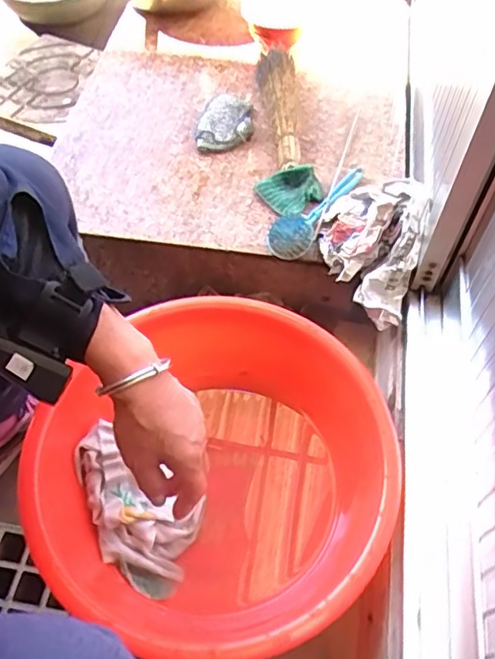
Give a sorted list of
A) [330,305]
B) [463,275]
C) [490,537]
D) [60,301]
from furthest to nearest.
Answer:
[330,305] > [463,275] > [490,537] > [60,301]

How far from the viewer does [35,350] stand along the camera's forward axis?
1.350ft

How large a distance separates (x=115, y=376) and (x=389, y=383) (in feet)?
1.205

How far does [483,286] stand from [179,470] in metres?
0.341

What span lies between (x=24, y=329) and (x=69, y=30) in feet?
4.241

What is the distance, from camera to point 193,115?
2.864 feet

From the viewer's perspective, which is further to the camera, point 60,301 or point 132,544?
point 132,544

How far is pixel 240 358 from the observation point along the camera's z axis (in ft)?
2.280

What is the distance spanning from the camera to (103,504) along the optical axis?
60.8cm

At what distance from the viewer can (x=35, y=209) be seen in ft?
1.317

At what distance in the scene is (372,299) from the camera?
2.160 feet

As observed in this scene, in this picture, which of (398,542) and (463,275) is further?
(463,275)

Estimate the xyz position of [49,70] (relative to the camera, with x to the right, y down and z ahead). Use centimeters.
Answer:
(-43.7, -57.1, 126.4)

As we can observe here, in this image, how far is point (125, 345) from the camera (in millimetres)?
415

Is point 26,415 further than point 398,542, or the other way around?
point 26,415

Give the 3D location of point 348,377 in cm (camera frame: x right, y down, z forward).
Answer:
(11.0, 5.3, 62.3)

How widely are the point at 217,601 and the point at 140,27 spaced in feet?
3.162

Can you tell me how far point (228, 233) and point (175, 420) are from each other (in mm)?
366

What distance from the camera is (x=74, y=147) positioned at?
2.767 ft

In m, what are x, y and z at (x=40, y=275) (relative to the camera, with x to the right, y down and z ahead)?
(-0.142, -0.037, 0.396)

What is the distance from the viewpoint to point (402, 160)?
812mm

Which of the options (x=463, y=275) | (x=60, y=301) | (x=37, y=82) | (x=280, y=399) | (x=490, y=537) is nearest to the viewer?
(x=60, y=301)

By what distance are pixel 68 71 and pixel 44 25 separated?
26.6cm
